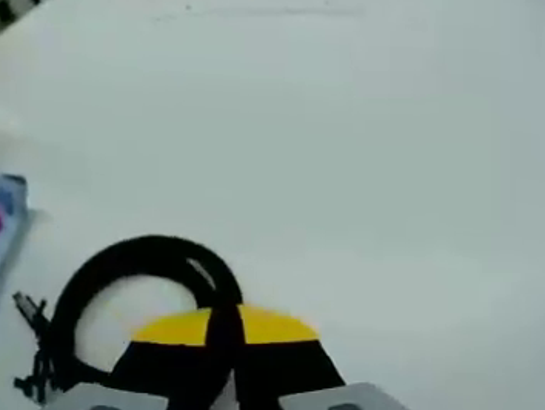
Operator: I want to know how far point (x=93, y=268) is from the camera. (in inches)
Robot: Point (x=93, y=268) sits about 6.4 in away.
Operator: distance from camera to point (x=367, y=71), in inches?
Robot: It's roughly 10.9 in from the lens.
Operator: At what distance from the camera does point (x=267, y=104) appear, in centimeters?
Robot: Close to 25.3 cm.
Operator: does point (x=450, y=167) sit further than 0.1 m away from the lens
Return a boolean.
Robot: true
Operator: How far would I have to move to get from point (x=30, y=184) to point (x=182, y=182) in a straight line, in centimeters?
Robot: Around 13.3 cm, point to point.
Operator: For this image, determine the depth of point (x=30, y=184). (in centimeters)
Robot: Looks like 20.9 cm.
